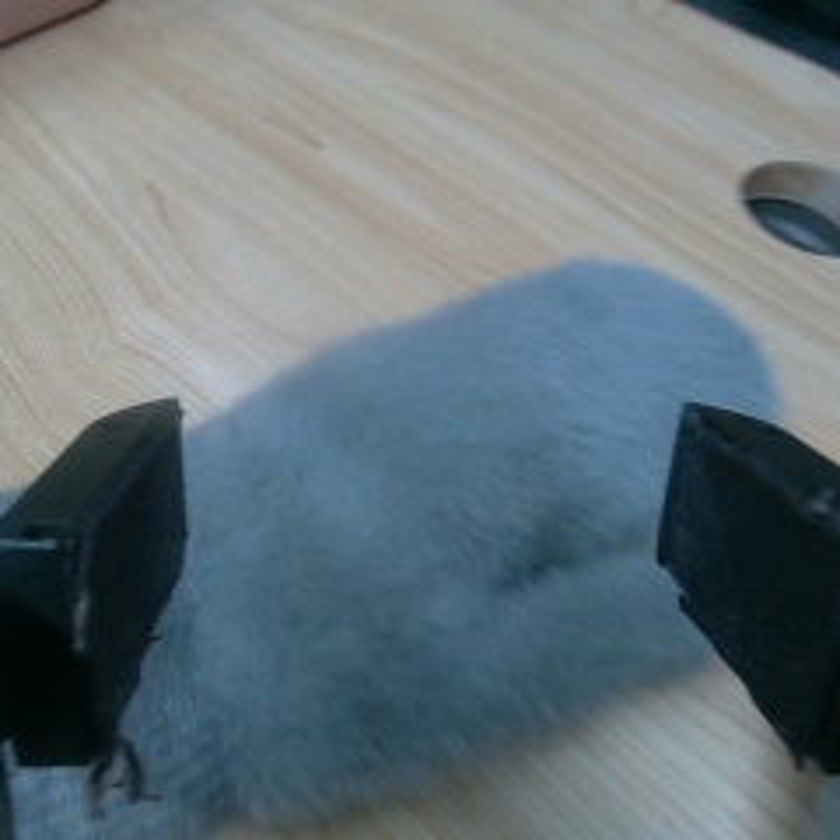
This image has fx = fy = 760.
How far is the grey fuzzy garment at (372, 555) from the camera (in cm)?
17.0
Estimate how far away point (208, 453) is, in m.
0.17
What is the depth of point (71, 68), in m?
0.30
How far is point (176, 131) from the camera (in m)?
0.28
